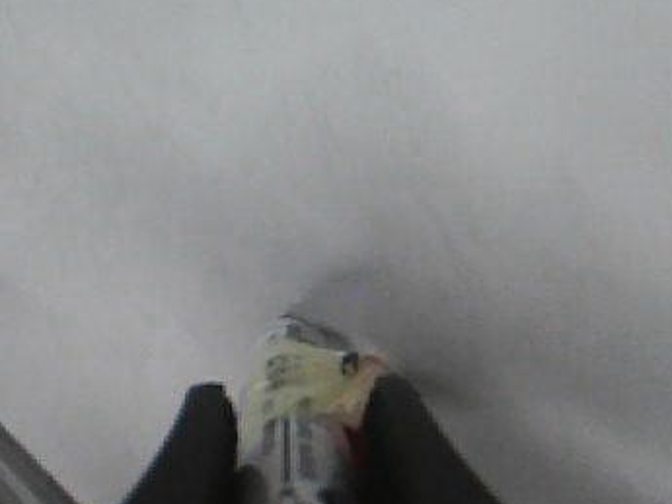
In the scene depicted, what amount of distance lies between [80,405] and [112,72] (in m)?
0.09

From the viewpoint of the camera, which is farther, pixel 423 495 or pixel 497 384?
pixel 497 384

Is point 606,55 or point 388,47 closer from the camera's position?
point 606,55

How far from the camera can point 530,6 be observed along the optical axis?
0.16 meters

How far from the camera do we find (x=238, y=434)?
0.10 m

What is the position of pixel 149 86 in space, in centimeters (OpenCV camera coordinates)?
(-4.3, -3.8, 21.8)

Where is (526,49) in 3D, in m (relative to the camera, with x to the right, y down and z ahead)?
(0.033, -0.035, 0.166)

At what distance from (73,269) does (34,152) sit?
1.26 inches

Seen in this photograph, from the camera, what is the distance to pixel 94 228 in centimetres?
23.7

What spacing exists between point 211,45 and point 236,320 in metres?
0.06

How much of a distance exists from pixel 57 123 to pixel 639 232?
0.478 feet

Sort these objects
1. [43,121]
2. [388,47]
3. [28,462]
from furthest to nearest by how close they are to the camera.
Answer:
1. [28,462]
2. [43,121]
3. [388,47]

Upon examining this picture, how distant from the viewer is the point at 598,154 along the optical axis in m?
0.16

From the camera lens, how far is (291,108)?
197mm

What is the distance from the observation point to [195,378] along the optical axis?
0.23 m

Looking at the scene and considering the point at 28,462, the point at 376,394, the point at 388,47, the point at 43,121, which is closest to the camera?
the point at 376,394

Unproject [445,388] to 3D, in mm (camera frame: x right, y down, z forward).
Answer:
(21, 27, 191)

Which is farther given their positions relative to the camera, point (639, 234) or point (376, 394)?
point (639, 234)

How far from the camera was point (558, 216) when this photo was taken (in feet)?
0.56

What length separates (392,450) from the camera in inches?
3.78

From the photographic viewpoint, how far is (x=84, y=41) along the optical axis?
8.93 inches

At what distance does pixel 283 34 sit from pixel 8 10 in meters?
0.09

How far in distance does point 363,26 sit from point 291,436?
98mm
